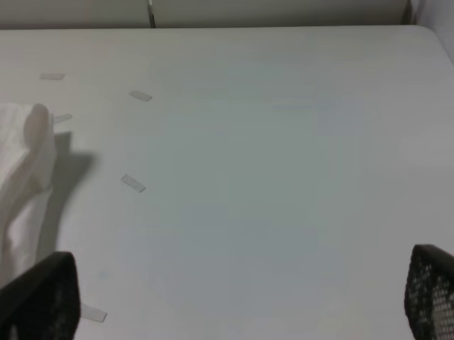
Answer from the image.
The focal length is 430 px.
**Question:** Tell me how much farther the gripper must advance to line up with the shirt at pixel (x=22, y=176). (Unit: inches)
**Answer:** 11.4 inches

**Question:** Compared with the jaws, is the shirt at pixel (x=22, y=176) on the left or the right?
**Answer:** left

